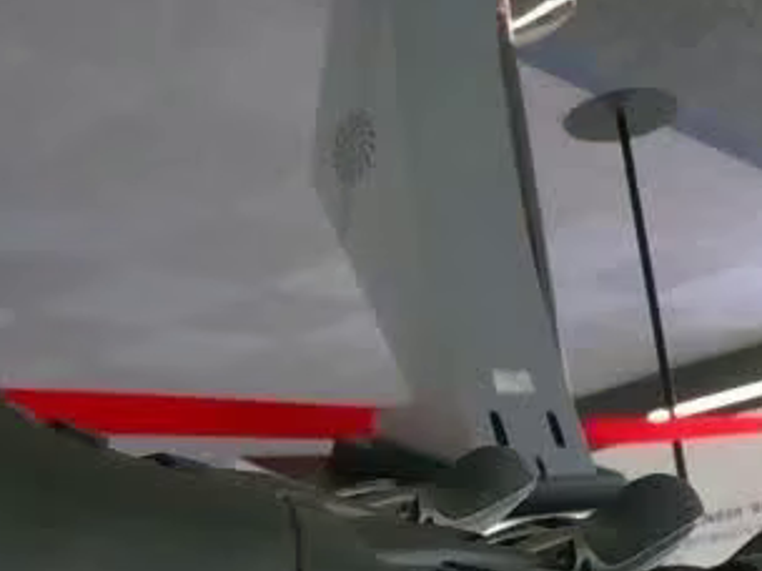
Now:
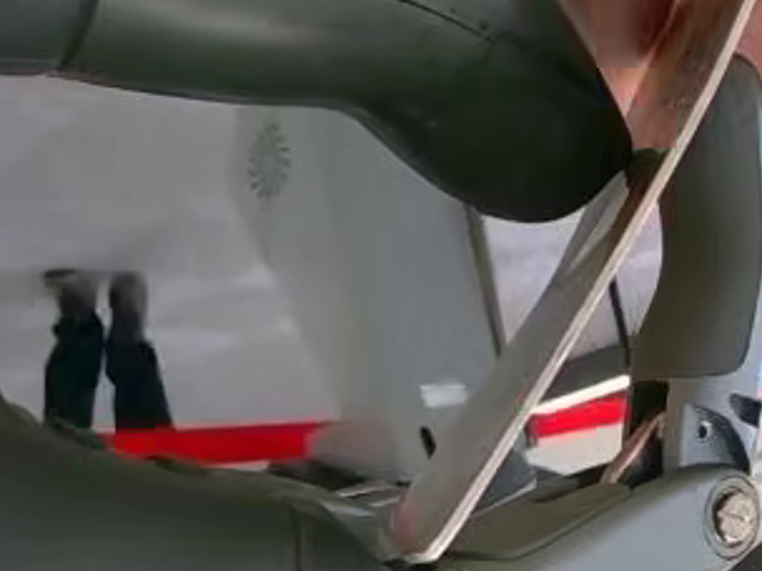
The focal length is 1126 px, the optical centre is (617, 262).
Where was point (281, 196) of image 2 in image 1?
[364, 180]
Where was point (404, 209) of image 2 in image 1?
[481, 202]
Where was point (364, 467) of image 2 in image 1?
[426, 452]
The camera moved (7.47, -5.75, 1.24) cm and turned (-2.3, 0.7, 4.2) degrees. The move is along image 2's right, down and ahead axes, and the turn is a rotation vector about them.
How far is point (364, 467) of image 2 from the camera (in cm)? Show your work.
Match in image 1: (426, 452)
Lens distortion: small
Without the rotation = (426, 452) rotated by (2.3, -0.7, -4.2) degrees = (426, 420)
Disparity in x = 426 - 364 = 62 px
Pixels from centre = 426 - 617 = -191 px
Depth = (focal length * move right - pixels from centre * move ahead) / disparity = (1126 * 7.47 - (-191) * 1.24) / 62 = (8411.22 - (-236.84)) / 62 = 8648.06 / 62 = 139.5 cm
